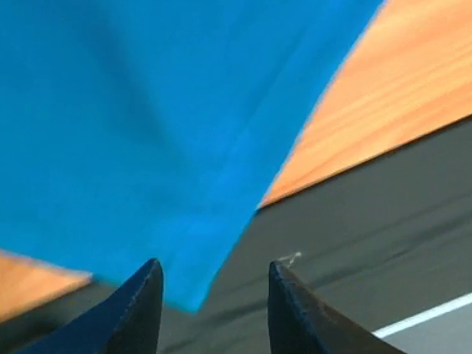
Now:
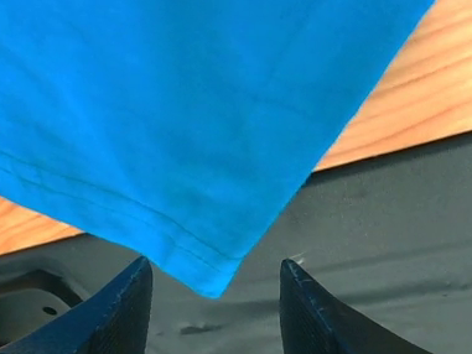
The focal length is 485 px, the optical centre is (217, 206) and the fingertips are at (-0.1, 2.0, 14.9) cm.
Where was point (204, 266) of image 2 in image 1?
[187, 285]
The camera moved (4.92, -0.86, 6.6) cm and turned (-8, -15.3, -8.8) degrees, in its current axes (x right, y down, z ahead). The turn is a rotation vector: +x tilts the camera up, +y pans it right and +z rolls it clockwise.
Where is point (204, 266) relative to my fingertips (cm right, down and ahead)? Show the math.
Same point in image 1: (187, 285)
Lens distortion: small
With the camera's turn undone = (187, 285) rotated by (8, 15.3, 8.8) degrees = (311, 222)
Shift in x = 311 - 204 = 107 px
Pixels from centre = 311 - 217 = 94 px
Depth = (focal length * move right - pixels from centre * move ahead) / shift = (485 * 4.92 - 94 * 6.6) / 107 = (2386.2 - 620.4) / 107 = 1765.8 / 107 = 16.5 cm
Right of the camera = (x - centre x) * depth / focal length = (204 - 217) * 16.5 / 485 = -0.4 cm
Down from the camera = (y - centre y) * depth / focal length = (266 - 206) * 16.5 / 485 = 2.0 cm
From the fingertips = (right, down, depth) - fingertips = (-0.4, 2.0, 16.5) - (-0.1, 2.0, 14.9) = (-0.3, 0.0, 1.6) cm
Between the fingers? maybe
